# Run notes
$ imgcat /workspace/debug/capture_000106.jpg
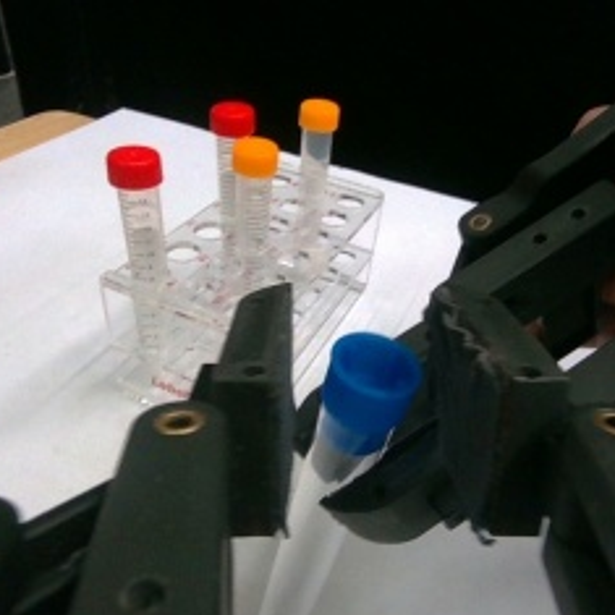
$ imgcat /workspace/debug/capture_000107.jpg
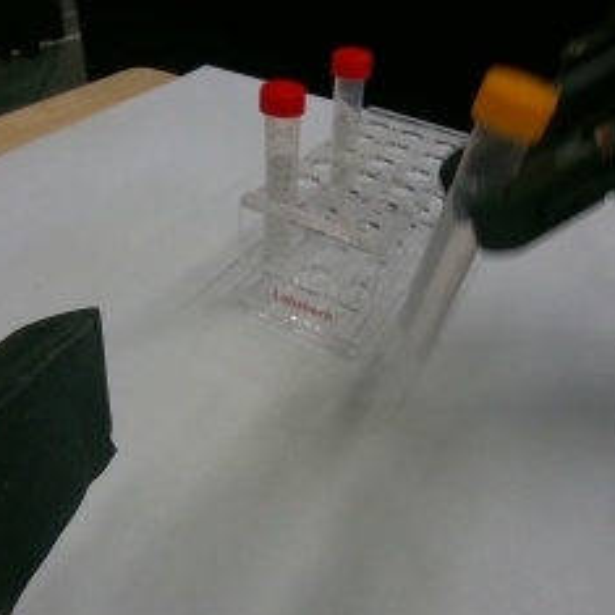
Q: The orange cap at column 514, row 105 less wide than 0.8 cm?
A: No.
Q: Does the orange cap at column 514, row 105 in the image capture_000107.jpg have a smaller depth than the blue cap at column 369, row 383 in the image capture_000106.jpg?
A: No.
